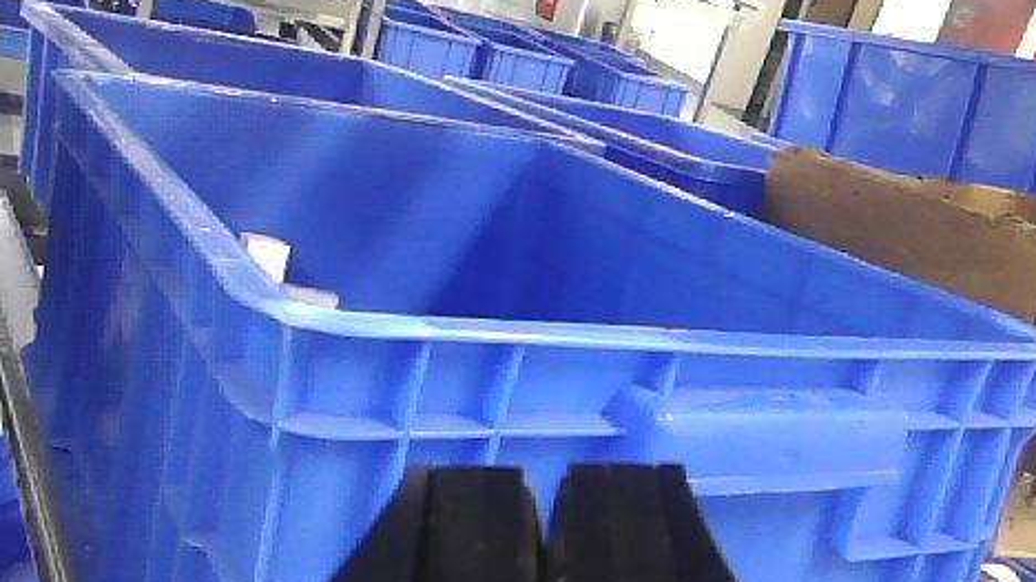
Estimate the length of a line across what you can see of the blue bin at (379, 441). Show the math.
Physical span ≈ 41.8 cm
Edge pixels: (37, 403), (999, 511)
Span in the image = √((999 - 37)² + (511 - 403)²) = 968 px
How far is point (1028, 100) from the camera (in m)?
1.106
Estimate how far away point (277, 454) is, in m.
0.262
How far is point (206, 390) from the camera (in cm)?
30.5
